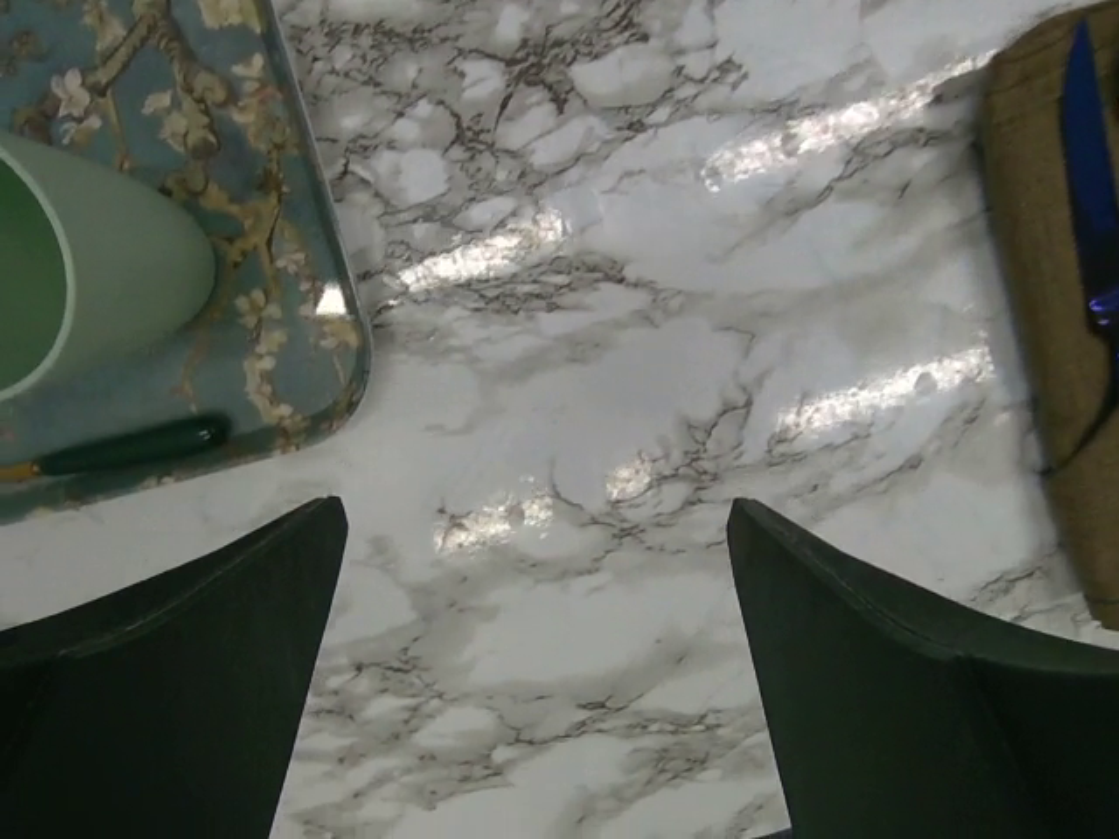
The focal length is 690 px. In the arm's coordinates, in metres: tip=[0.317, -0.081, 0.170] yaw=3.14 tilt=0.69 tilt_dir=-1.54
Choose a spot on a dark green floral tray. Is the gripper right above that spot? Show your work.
Dark green floral tray: pixel (177, 95)
Where the gripper would land: (559, 406)
Offset right in the image ≈ -0.151 m
Offset up in the image ≈ 0.128 m
Image right, in the arm's axes = (cos(yaw), sin(yaw)) = (cos(3.14), sin(3.14)) = (-1.000, 0.002)
Image up, in the arm's axes = (-sin(yaw), cos(yaw)) = (-0.002, -1.000)
Move = offset right × image right + offset up × image up = -0.151 × (-1.000, 0.002) + 0.128 × (-0.002, -1.000) = (0.151, -0.128) m
New position = tip + move = (0.317, -0.081) + (0.151, -0.128) = (0.468, -0.209) m
Length of the move = √(0.151² + (-0.128)²) = 0.198 m
Lined up (within 0.02 m)? 0.198 ≥ 0.02, so no
